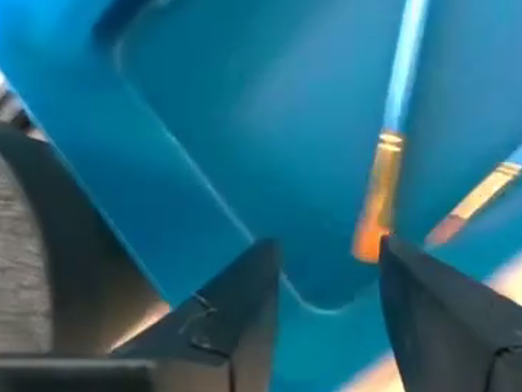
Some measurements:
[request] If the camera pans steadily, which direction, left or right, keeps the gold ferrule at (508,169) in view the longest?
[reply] Right
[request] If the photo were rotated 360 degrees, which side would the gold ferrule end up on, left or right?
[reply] Right
